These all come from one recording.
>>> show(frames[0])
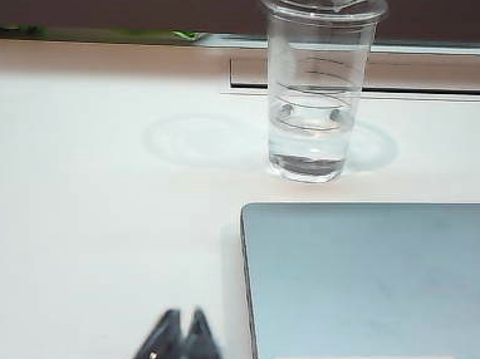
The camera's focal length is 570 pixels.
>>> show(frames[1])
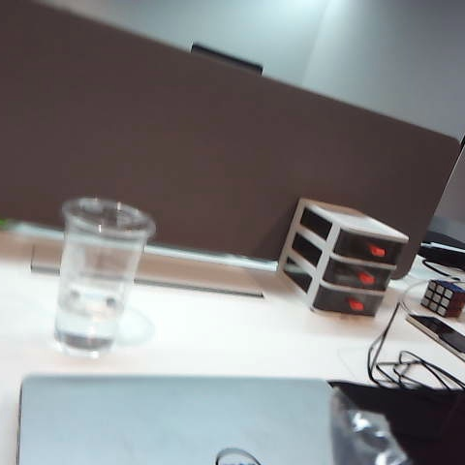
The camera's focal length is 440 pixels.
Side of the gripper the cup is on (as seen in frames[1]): left
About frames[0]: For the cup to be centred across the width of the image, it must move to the left.
